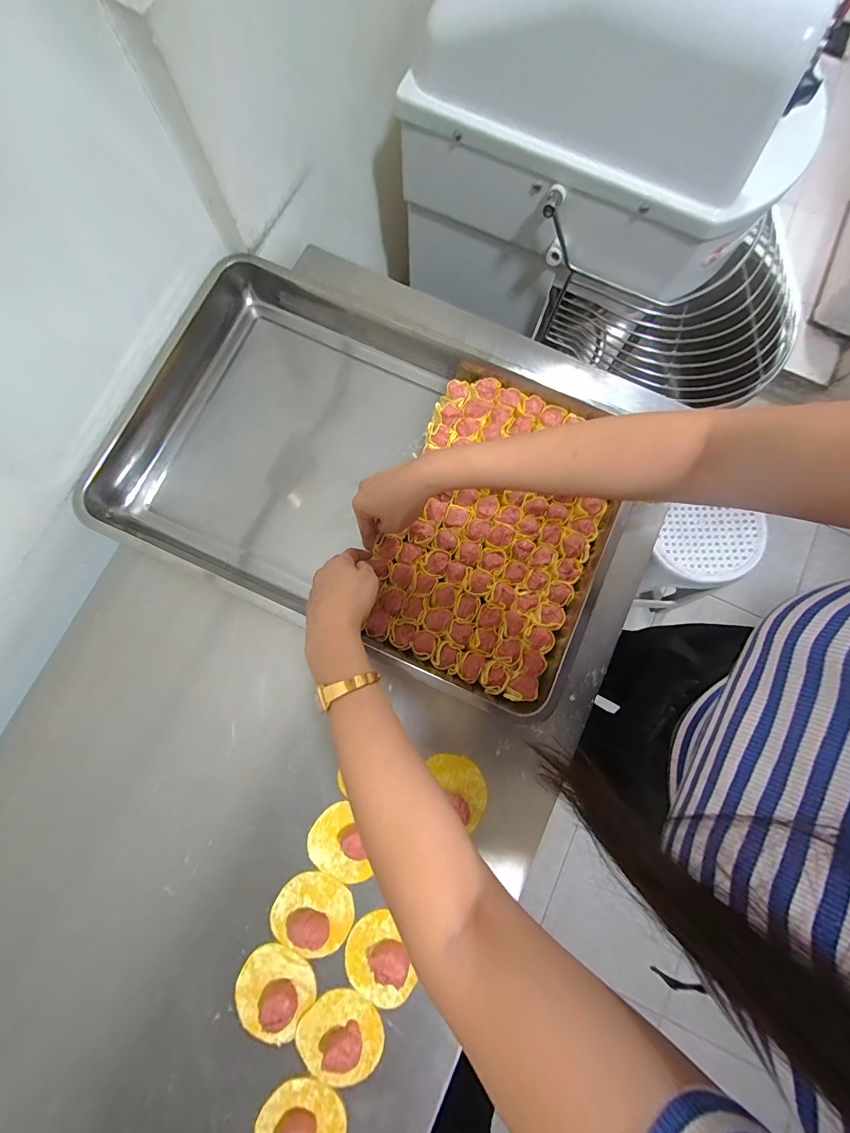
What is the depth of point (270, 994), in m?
0.394
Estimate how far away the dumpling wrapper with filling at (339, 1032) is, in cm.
40.0
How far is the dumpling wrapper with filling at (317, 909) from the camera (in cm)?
41.7
